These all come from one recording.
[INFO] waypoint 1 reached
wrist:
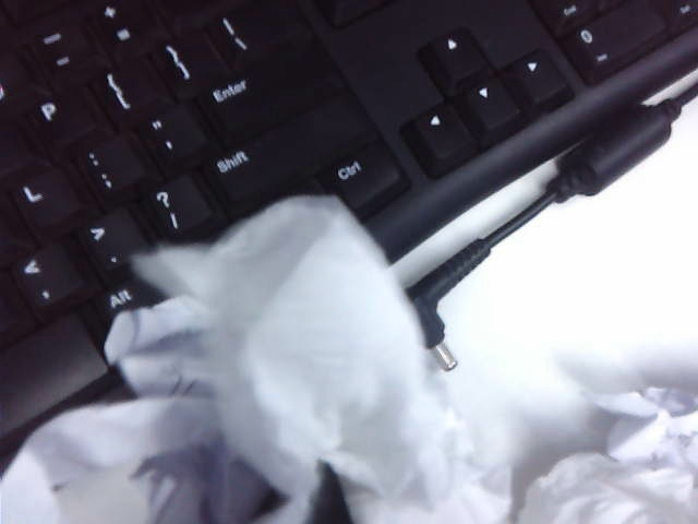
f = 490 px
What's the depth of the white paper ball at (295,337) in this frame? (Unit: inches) The depth of the white paper ball at (295,337) is 4.2 in.
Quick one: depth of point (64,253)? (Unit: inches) The camera sees point (64,253) at a depth of 4.9 in.
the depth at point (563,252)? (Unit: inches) From the viewpoint of this photo, point (563,252) is 6.3 in away.
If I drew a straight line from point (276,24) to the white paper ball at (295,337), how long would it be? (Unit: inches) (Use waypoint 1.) Measured point to point, point (276,24) and the white paper ball at (295,337) are 3.6 in apart.
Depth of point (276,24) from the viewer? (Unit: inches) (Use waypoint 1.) Point (276,24) has a depth from the camera of 5.5 in.
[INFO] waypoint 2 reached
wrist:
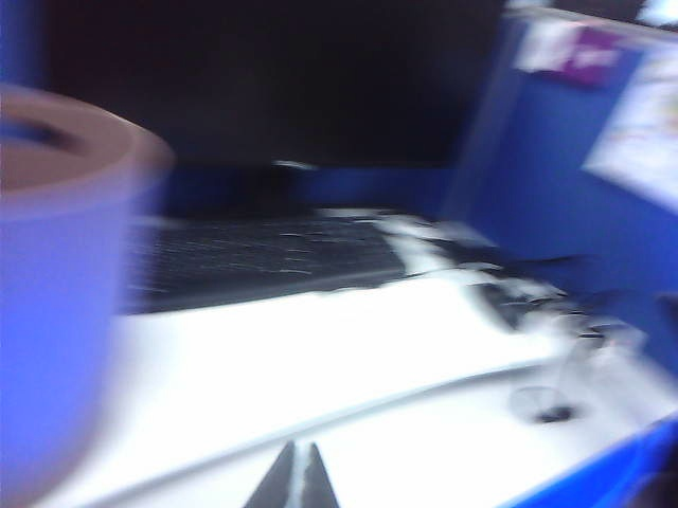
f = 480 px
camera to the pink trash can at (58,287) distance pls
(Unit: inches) From the viewpoint of this photo, the pink trash can at (58,287) is 9.9 in away.
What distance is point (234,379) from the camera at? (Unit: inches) Point (234,379) is at a depth of 19.4 in.
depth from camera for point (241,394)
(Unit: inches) From the viewpoint of this photo, point (241,394) is 18.8 in away.
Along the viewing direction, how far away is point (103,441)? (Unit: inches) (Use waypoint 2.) Looking through the camera, point (103,441) is about 15.5 in away.
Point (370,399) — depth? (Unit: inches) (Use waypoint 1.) Along the camera's viewing axis, point (370,399) is 4.1 in out.
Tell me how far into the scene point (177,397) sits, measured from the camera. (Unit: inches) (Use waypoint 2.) The estimated depth of point (177,397) from the camera is 18.0 in.
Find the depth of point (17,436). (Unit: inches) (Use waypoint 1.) The range from the camera to point (17,436) is 4.6 in.
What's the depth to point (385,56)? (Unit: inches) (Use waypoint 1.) The distance from the camera to point (385,56) is 5.7 in.
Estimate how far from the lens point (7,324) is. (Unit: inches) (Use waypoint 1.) In camera coordinates, point (7,324) has a depth of 4.7 in.
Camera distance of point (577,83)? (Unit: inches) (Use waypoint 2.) In camera coordinates, point (577,83) has a depth of 33.6 in.
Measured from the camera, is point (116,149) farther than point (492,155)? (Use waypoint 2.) Nope
